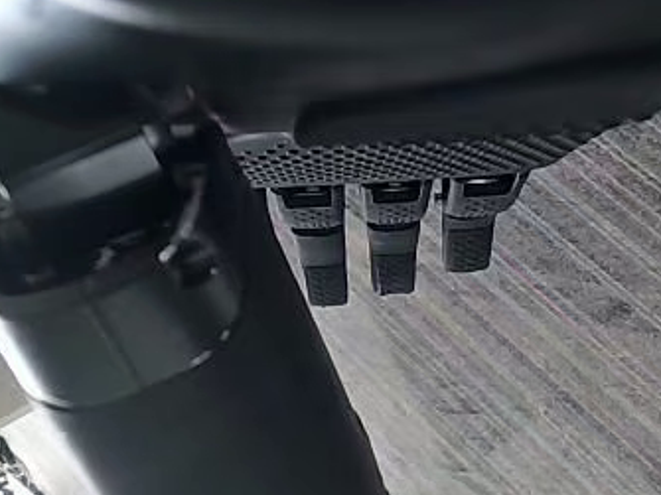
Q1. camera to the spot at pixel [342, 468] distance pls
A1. 2.5 inches.

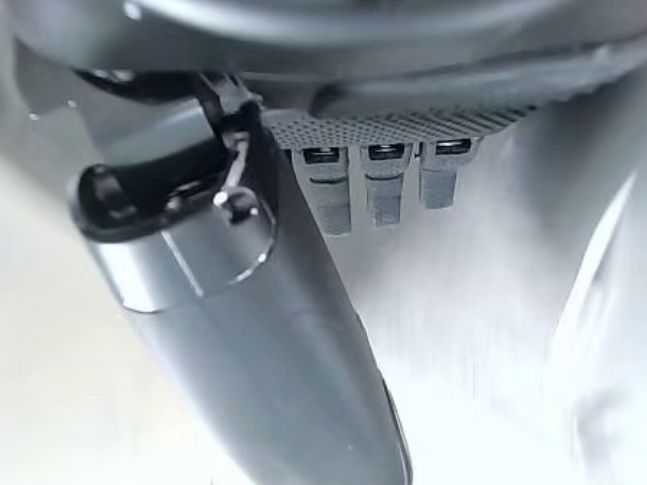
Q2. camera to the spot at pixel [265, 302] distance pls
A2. 2.4 inches.

